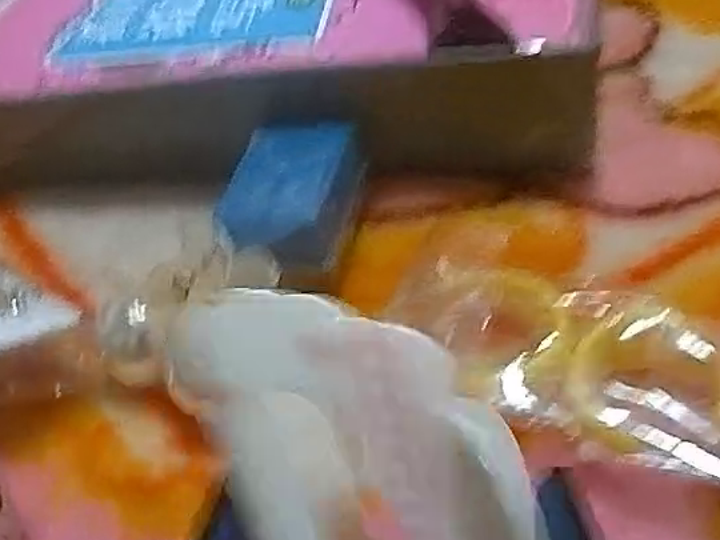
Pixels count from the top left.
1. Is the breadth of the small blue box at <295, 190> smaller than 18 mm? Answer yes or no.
No
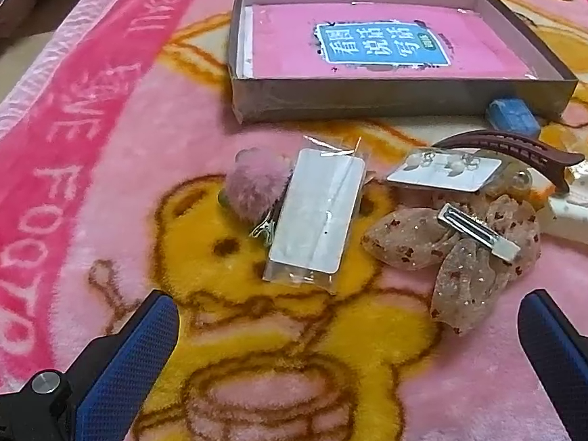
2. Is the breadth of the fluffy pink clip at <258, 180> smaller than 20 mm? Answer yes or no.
No
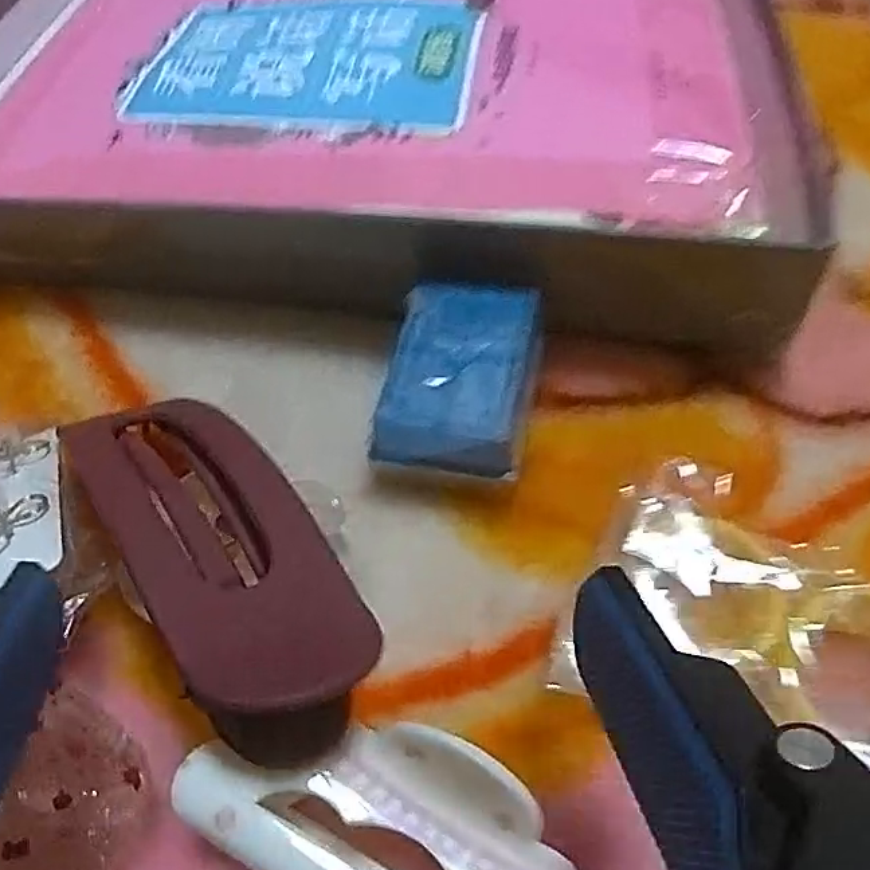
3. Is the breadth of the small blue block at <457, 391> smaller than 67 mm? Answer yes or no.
Yes
